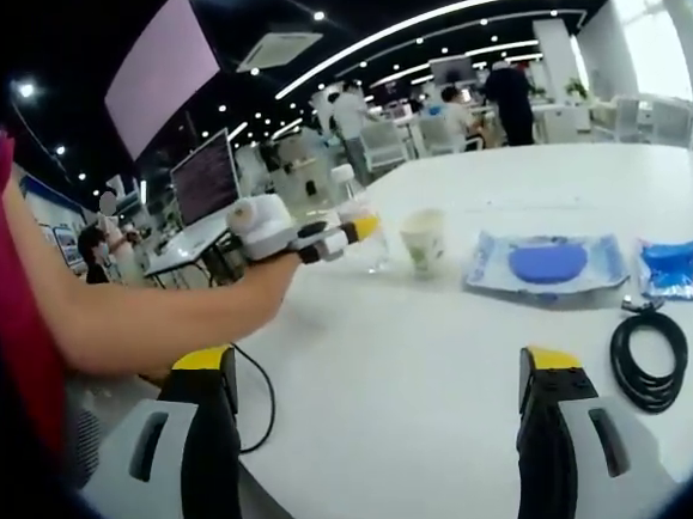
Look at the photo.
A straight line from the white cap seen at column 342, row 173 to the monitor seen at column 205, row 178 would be 56 centimeters long.
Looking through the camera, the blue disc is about 25 centimeters away.
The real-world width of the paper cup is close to 5 centimeters.
